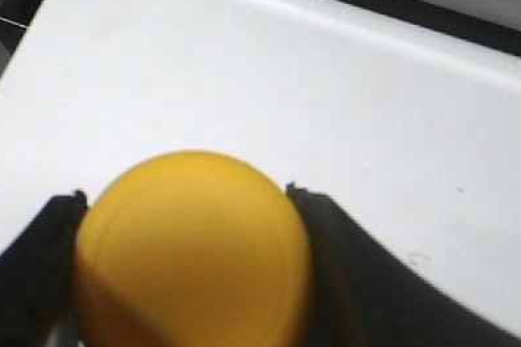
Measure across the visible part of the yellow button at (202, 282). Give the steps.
Actual span: about 3.8 cm
Edges: (73, 282), (310, 282)
Apparent span = 310 - 73 = 237 px
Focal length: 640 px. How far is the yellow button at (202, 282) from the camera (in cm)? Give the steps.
Depth = focal length * actual span / apparent span = 640 * 3.8 / 237 = 10.3 cm
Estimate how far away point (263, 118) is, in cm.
32.6
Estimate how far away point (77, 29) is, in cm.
34.8
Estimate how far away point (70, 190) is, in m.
0.318
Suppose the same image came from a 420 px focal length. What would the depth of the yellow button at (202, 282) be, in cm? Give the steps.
Depth = focal length * actual span / apparent span = 420 * 3.8 / 237 = 6.7 cm
